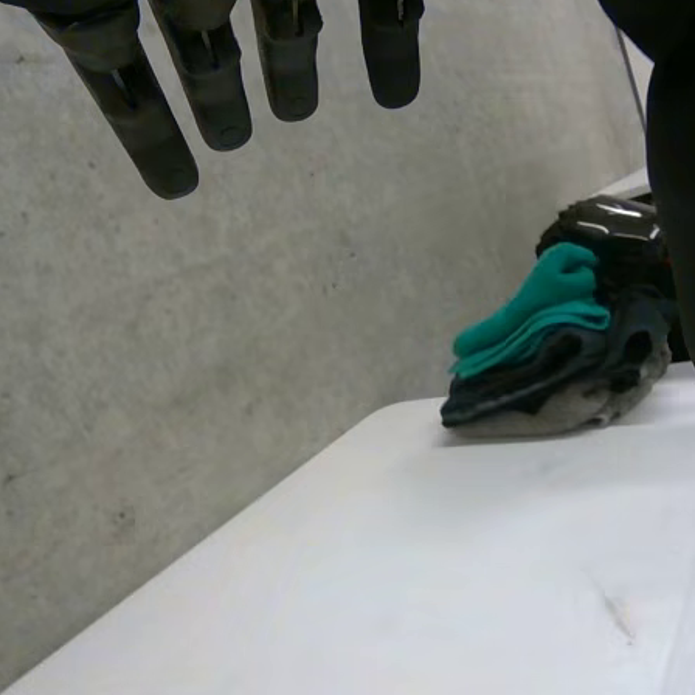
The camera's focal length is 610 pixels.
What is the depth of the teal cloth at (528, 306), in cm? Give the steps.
Real size ≈ 15.3 cm
Edges: (465, 330), (595, 281)
Size in pixels = √((595 − 465)² + (330 − 281)²) = 139 px
Distance = focal length × real size / size in pixels = 610 × 15.3 / 139 = 67.1 cm
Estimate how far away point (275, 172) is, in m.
0.900
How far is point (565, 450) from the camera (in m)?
0.596
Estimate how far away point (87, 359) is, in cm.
64.6
